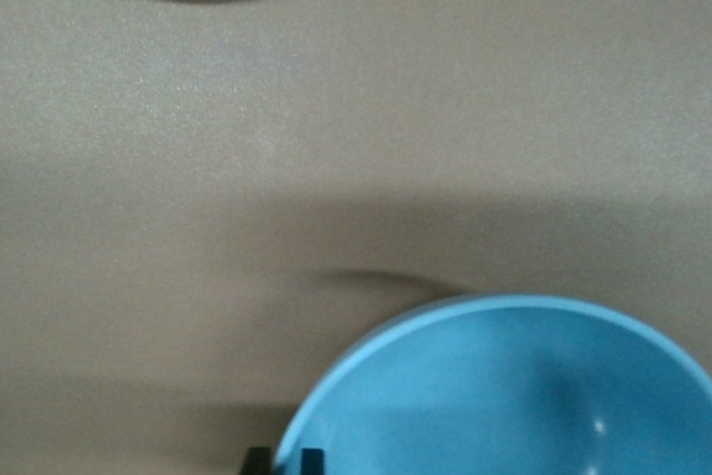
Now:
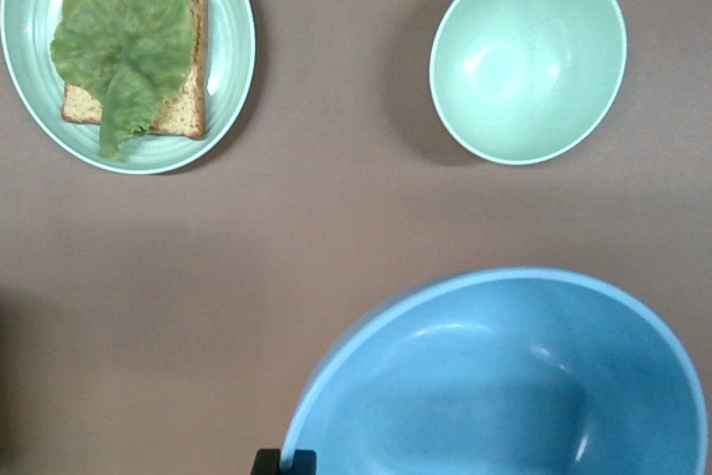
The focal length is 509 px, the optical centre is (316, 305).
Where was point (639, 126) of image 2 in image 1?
out of view
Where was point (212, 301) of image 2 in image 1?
[303, 347]
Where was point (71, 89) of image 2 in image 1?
out of view
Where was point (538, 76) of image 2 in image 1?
out of view
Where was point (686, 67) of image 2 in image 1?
out of view
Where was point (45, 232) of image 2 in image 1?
out of view
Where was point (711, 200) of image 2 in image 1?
out of view
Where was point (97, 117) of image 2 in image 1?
out of view
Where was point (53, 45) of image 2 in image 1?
out of view
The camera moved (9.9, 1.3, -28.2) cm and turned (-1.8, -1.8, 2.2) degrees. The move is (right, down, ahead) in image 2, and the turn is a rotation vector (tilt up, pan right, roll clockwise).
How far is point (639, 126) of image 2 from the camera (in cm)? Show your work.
Match in image 1: out of view, so can't triangulate
Estimated depth ≈ 41.1 cm
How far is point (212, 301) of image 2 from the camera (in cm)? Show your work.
Match in image 1: (303, 347)
Lens distortion: small
Without the rotation = (303, 347) rotated by (1.8, 1.8, -2.2) degrees = (320, 331)
Disparity in x = 320 − 212 = 108 px
Pixels from centre = 320 − 316 = 4 px
Depth = (focal length × move right − pixels from centre × move ahead) / disparity = (509 × 9.9 − 4 × (-28.2)) / 108 = (5039.1 − (-112.8)) / 108 = 5151.9 / 108 = 47.7 cm
